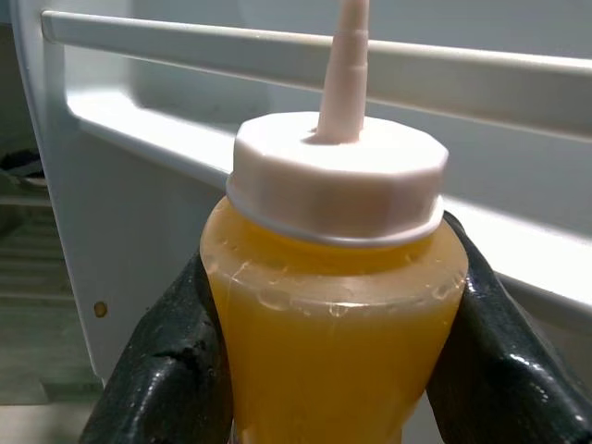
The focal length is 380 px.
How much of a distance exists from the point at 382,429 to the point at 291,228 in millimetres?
41

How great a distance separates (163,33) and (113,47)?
0.04 meters

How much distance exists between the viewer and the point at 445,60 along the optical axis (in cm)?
8.7

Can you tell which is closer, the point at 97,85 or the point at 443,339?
the point at 443,339

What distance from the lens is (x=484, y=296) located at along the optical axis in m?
0.06

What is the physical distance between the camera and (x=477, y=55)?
86 mm

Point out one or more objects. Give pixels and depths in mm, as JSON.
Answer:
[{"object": "squeeze bottle", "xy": [333, 304], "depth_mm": 54}]

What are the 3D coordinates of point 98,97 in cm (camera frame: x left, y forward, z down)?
(11.6, 22.2, -7.1)

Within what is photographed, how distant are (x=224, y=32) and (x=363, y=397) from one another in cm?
12.1

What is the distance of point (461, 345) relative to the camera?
0.197 ft

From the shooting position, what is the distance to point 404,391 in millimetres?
64

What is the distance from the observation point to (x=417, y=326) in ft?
0.19

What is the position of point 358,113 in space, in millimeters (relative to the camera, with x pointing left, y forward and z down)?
(-11, 63, -18)

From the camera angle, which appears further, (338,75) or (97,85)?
(97,85)

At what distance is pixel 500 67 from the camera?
0.08m

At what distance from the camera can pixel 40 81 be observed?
0.20 m

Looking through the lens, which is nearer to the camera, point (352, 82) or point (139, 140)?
point (352, 82)

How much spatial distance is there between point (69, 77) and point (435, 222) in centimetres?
22.1
